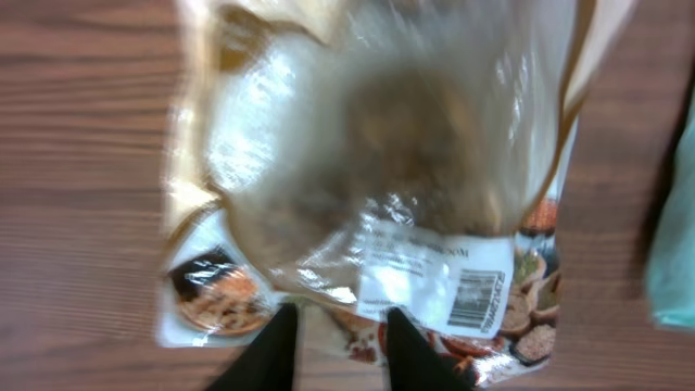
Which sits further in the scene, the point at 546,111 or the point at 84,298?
the point at 84,298

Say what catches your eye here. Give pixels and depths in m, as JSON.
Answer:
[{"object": "snack bag", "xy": [369, 163], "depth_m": 0.127}]

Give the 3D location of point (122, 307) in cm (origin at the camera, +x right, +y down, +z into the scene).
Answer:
(-12.1, 6.2, 19.1)

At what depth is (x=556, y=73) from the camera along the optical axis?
0.114 meters

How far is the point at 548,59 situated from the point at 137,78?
0.153 meters

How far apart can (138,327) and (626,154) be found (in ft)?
0.784

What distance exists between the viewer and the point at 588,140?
11.9cm

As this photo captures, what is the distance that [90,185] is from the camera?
16.6 centimetres

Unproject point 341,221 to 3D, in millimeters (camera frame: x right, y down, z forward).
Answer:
(-1, 10, 133)

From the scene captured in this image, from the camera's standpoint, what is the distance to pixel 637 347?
140mm

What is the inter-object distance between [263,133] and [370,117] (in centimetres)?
4.1

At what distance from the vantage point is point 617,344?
0.142 m

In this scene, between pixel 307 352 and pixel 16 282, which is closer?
pixel 307 352

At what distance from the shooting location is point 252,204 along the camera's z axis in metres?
0.140

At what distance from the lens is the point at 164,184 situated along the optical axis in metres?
0.158

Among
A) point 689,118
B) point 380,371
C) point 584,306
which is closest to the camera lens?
point 689,118

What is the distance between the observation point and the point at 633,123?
0.114 m

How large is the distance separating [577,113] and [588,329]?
89 mm
